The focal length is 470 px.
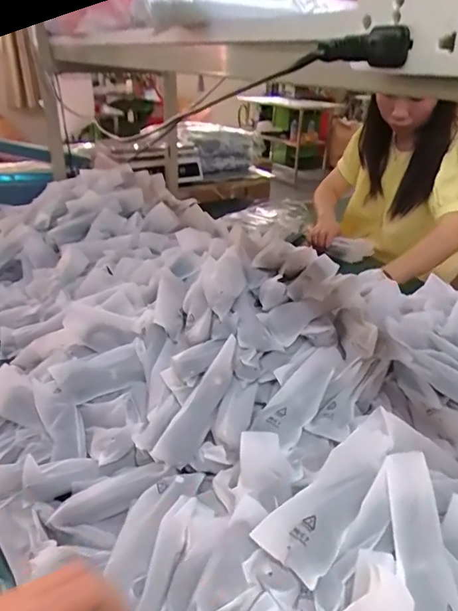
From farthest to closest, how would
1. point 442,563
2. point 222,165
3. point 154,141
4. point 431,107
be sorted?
point 222,165 > point 154,141 > point 431,107 > point 442,563

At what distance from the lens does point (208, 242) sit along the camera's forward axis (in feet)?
2.605

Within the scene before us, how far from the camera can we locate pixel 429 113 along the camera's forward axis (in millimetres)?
1055

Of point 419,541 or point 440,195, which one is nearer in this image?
point 419,541

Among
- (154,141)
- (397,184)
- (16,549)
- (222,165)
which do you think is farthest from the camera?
(222,165)

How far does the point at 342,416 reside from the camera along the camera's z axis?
1.672ft

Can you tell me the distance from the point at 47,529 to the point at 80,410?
0.155 meters

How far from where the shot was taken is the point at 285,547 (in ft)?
1.244

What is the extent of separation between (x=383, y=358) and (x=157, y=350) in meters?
0.289

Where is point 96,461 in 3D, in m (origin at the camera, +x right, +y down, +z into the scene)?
(-0.143, 0.169, 0.509)

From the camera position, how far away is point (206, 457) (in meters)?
0.489

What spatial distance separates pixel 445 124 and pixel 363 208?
312 millimetres

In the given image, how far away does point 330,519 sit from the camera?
395 mm

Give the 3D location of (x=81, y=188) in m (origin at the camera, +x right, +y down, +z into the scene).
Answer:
(-0.326, -0.258, 1.042)

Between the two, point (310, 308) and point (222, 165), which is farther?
point (222, 165)

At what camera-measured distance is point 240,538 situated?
40.3cm

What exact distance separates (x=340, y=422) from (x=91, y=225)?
686 mm

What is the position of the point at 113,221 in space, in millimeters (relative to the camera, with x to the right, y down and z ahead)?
(-240, -174, 975)

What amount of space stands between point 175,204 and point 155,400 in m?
0.628

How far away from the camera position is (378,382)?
1.849ft

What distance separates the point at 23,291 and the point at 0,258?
117 mm

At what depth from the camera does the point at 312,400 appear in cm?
51.5

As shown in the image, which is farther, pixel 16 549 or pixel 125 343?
pixel 125 343
